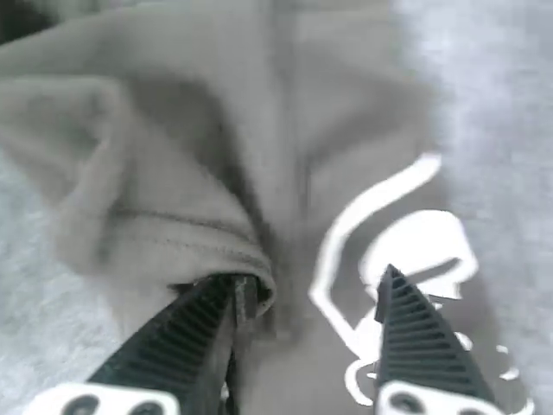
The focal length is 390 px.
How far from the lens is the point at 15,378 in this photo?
0.560 ft

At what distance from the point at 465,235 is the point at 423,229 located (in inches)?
0.73

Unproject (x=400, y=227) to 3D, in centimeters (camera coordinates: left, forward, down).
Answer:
(-4.0, 13.6, 0.7)

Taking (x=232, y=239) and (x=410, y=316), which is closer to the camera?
(x=410, y=316)

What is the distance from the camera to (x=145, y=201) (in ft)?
0.44

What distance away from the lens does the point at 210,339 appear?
9.5 cm

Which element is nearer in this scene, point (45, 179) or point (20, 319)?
point (45, 179)

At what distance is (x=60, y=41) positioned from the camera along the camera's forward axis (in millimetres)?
116

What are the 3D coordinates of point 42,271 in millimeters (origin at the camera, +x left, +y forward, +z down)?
(91, 148, 24)

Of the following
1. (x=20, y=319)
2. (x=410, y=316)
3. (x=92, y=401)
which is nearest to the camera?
(x=92, y=401)

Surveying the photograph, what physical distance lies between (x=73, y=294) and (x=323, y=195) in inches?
4.11

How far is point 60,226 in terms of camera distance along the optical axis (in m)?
0.13

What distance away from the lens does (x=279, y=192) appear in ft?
0.43

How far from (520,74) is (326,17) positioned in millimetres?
63

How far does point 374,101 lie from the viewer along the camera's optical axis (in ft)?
0.39

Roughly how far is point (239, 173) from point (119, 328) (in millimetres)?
83

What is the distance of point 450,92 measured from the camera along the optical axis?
0.399 ft

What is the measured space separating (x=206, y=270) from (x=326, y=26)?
0.278ft

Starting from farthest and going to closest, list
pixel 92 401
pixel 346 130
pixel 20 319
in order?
1. pixel 20 319
2. pixel 346 130
3. pixel 92 401

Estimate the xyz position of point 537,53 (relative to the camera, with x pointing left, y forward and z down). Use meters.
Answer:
(-0.076, 0.117, -0.046)

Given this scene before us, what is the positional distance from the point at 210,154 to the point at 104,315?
0.08 m

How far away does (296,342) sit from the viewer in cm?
15.7
